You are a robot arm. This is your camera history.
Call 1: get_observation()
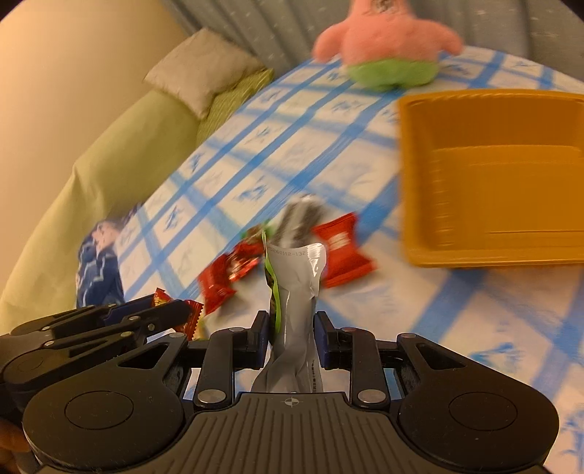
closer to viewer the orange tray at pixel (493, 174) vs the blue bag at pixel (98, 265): orange tray
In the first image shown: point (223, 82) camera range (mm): 1028
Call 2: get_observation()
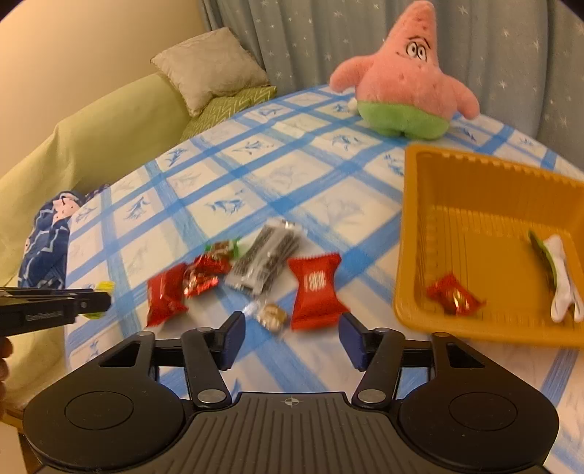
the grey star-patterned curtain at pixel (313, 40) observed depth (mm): 756
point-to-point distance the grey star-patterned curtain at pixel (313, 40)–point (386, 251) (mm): 906
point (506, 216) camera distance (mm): 248
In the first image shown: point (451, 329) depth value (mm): 183
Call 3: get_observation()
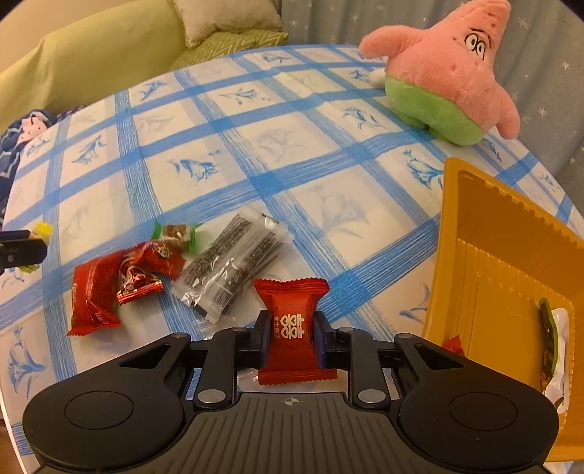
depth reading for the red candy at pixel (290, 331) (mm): 133
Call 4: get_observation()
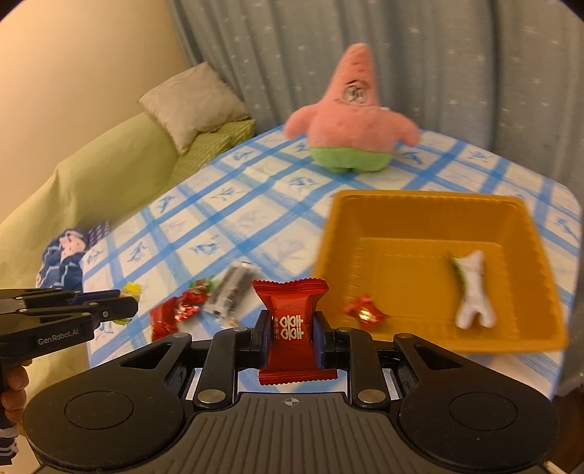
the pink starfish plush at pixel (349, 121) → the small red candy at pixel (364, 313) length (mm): 311
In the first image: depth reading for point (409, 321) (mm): 204
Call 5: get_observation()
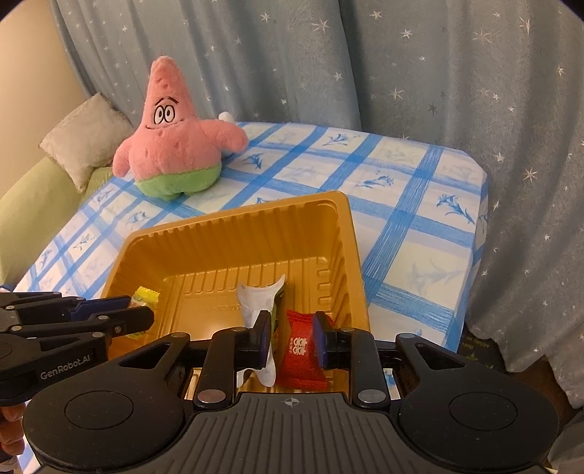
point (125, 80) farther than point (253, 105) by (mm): 182
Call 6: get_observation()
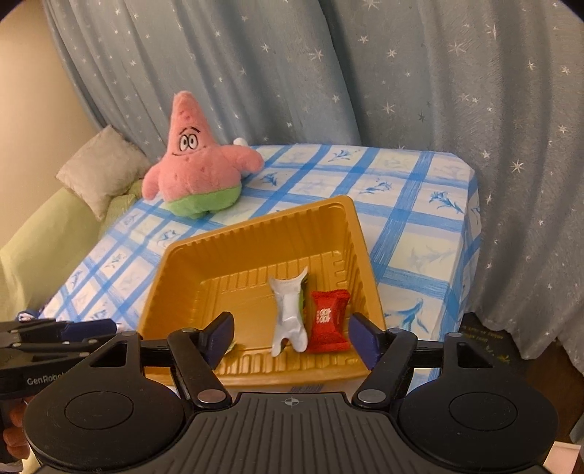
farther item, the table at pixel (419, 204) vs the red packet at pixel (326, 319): table
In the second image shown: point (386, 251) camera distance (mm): 259
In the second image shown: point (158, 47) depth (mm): 1036
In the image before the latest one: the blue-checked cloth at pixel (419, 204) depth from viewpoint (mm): 328
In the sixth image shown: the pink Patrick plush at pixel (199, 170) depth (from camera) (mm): 444
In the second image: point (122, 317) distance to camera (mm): 252
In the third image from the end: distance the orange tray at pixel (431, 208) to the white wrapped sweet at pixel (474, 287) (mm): 120
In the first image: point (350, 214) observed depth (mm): 257
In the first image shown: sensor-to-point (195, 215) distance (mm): 423
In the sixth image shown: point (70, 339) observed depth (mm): 167
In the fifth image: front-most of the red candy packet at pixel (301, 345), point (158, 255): red candy packet at pixel (301, 345)
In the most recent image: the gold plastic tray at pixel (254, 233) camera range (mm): 350
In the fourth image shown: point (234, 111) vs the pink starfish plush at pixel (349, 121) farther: point (234, 111)
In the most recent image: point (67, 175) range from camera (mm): 1024
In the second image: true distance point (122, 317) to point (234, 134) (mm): 402
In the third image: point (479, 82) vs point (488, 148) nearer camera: point (479, 82)
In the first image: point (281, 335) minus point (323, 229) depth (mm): -142
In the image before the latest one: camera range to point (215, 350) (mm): 80
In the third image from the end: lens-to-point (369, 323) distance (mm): 277
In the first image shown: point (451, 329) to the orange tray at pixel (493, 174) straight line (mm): 175
